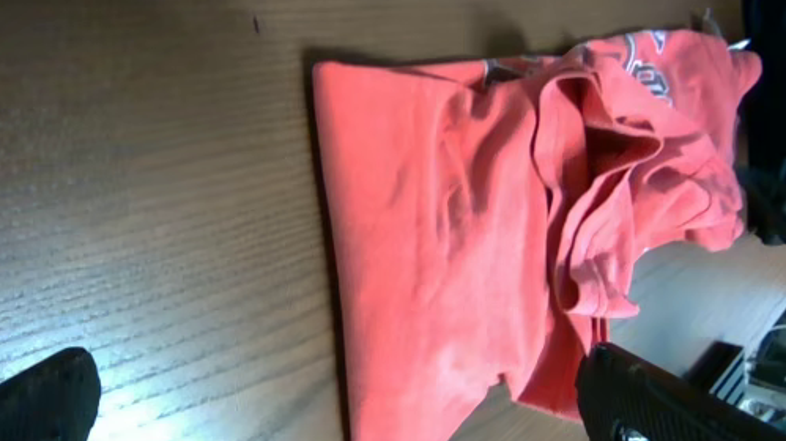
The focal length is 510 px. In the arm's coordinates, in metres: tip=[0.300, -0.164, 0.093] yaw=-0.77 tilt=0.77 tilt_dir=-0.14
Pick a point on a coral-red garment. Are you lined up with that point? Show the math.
Coral-red garment: pixel (509, 185)
Going straight down, the gripper lands at: (152, 278)
Gap right in the image ≈ 0.155 m
Gap up in the image ≈ 0.032 m
Image right, in the arm's axes = (cos(yaw), sin(yaw)) = (cos(-0.77), sin(-0.77)) = (0.718, -0.696)
Image up, in the arm's axes = (-sin(yaw), cos(yaw)) = (0.696, 0.718)
Move = gap right · image right + gap up · image up = 0.155 · (0.718, -0.696) + 0.032 · (0.696, 0.718) = (0.134, -0.085) m
Goal = tip + move = (0.300, -0.164) + (0.134, -0.085) = (0.434, -0.249) m
Distance to move = √(0.134² + (-0.085)²) = 0.159 m
Lined up (within 0.02 m)? 0.159 ≥ 0.02, so no
